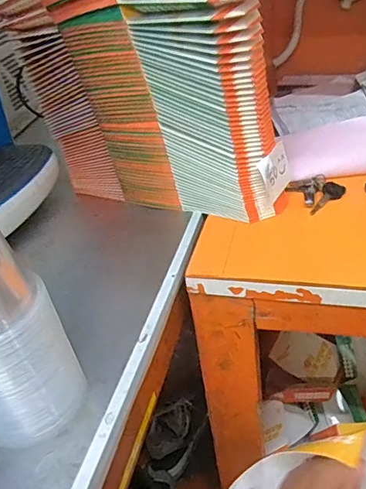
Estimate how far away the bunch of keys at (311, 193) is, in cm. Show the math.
Endpoints: (285, 188), (346, 190)
Real size ~ 8.8 cm
Apparent size = sqrt((346 - 285)**2 + (190 - 188)**2) = 61 px
Focal length ~ 450 px
Depth = focal length * real size / apparent size = 450 * 8.8 / 61 = 64.9 cm
